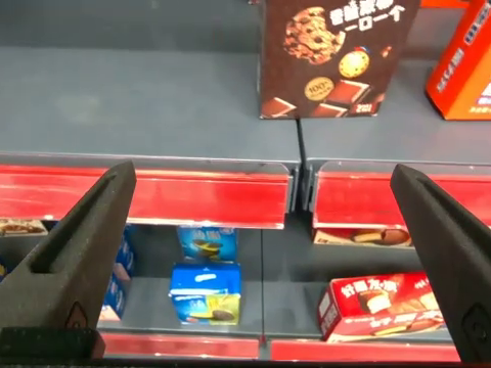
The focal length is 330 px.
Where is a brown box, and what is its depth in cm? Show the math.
Pixel: (332, 42)
Edge pixels: (261, 59), (398, 59)
Apparent size = 398 − 261 = 137 px
Physical size ≈ 9.1 cm
Depth = focal length × physical size ÷ apparent size = 330 × 9.1 ÷ 137 = 21.9 cm
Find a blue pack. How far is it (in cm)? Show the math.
Pixel: (206, 284)
Edge pixels: (169, 294), (240, 294)
Apparent size = 240 − 169 = 71 px
Physical size ≈ 10.1 cm
Depth = focal length × physical size ÷ apparent size = 330 × 10.1 ÷ 71 = 46.9 cm
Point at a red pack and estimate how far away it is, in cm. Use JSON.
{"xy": [381, 306], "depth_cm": 47.1}
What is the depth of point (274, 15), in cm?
19.7
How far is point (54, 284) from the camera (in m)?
0.073
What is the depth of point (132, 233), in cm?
66.2
